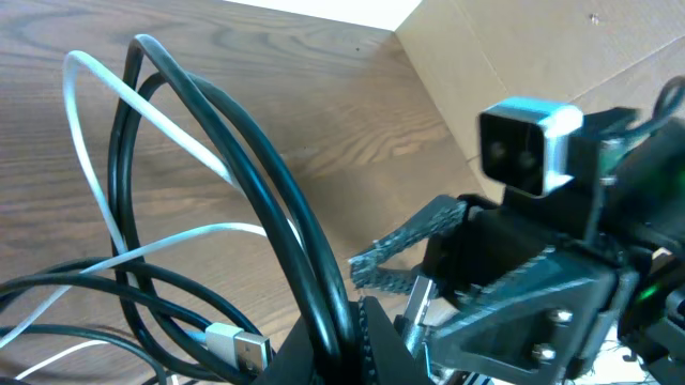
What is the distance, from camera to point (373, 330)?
73mm

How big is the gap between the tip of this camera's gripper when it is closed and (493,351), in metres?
0.09

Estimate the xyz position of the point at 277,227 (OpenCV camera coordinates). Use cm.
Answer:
(-1.4, 0.7, 7.3)

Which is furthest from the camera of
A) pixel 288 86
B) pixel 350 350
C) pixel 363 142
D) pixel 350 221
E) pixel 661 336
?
pixel 363 142

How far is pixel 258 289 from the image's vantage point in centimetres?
42.1

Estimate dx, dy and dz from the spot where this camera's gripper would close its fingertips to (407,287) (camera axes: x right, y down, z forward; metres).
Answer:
(0.038, 0.023, 0.113)

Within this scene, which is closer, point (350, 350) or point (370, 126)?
point (350, 350)

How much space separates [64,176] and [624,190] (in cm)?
46.7

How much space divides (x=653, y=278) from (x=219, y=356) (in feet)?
0.80

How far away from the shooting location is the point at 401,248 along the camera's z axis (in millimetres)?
190

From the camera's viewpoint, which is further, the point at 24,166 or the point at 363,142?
the point at 363,142

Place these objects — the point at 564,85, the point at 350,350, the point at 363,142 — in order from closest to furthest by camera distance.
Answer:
1. the point at 350,350
2. the point at 363,142
3. the point at 564,85

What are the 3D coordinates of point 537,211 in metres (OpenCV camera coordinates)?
(0.106, 0.010, 0.190)

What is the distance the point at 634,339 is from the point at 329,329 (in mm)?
236

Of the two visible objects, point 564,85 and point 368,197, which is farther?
point 564,85

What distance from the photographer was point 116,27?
1.473 feet

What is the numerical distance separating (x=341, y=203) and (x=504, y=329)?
0.42m

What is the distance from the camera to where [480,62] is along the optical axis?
0.82 metres

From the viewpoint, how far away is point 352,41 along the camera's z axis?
31.40 inches

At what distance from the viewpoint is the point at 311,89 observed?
637 mm

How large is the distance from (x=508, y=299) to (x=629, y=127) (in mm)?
101

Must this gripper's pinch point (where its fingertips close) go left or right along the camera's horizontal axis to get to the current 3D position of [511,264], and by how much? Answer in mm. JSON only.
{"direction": "right", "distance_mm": 88}

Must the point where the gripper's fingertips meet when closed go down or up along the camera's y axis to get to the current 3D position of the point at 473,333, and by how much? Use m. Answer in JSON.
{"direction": "down", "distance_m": 0.022}

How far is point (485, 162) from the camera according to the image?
0.19 metres

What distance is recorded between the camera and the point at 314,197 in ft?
1.75

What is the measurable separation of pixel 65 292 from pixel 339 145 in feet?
1.41

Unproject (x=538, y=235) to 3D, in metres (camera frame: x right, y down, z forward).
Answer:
(0.098, 0.022, 0.174)
